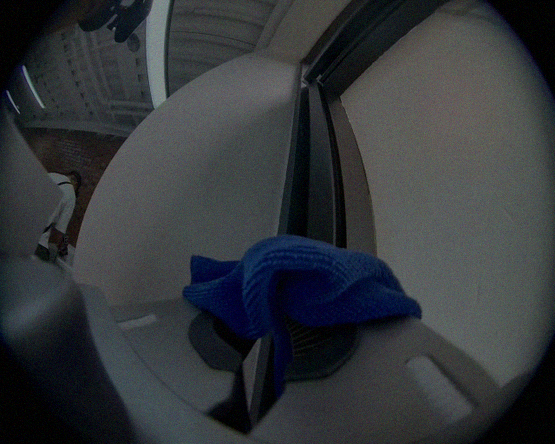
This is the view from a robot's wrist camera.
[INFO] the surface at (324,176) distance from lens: 0.130 meters
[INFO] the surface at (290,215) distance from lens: 0.155 meters
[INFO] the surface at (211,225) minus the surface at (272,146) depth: -0.074 meters
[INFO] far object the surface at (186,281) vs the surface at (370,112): the surface at (370,112)
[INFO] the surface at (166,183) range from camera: 0.136 meters
